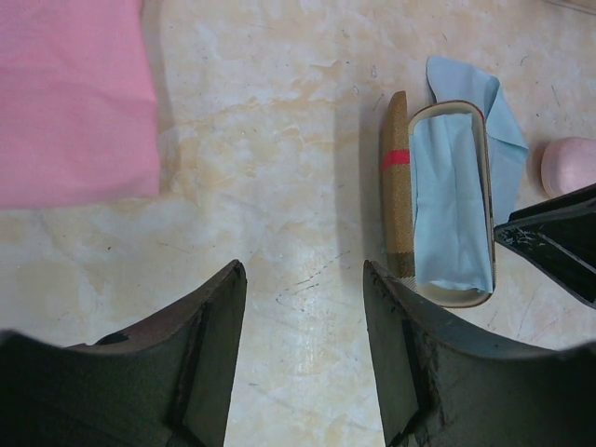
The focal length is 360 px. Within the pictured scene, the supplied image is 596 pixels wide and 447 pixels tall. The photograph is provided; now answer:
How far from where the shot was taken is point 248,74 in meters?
0.261

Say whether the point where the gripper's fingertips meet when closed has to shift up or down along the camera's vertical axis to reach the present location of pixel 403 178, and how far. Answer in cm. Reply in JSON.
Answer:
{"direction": "up", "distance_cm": 4.9}

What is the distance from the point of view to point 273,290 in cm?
25.7

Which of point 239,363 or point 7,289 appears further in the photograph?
point 239,363

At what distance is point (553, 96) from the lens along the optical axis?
0.383 m

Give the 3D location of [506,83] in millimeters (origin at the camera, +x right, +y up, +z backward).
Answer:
(202, 140, -358)

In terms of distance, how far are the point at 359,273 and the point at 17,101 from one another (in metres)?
0.239

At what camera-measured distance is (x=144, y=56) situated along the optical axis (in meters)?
0.216

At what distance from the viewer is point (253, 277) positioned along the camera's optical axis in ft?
0.827

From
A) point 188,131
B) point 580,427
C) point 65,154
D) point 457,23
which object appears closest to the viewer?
point 580,427

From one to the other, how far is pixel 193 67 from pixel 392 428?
0.241 meters

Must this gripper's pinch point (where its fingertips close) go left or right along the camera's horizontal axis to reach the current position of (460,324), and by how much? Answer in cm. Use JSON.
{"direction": "right", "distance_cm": 3.6}

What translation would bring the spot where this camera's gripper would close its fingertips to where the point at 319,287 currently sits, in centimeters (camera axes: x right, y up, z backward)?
(1.2, -2.8, -12.0)

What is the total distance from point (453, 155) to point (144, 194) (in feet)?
0.730

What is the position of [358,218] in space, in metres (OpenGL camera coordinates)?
(0.043, 0.004, -0.286)

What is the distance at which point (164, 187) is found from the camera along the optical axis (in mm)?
235

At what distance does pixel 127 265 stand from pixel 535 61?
16.95 inches

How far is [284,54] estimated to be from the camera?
27.2cm

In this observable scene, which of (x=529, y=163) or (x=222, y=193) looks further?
(x=529, y=163)

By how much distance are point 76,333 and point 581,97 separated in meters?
0.524

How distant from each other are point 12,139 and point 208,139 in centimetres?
10.6

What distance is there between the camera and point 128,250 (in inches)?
8.84

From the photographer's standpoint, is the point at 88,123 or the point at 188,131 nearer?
the point at 88,123

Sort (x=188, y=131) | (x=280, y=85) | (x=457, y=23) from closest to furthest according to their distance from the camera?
(x=188, y=131), (x=280, y=85), (x=457, y=23)

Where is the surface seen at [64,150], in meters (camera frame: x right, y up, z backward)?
(-0.127, 0.039, -0.192)

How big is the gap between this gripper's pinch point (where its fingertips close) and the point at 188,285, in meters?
0.117

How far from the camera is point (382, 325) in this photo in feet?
0.369
